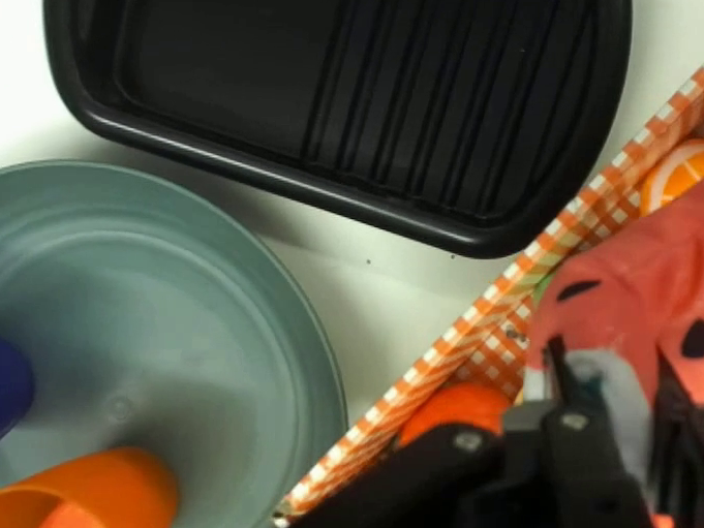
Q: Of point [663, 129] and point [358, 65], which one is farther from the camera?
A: point [358, 65]
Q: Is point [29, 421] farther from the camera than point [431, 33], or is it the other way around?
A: point [29, 421]
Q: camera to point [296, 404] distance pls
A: 38.6 cm
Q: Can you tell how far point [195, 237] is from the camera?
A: 37.9 cm
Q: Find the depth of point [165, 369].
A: 40.4 cm
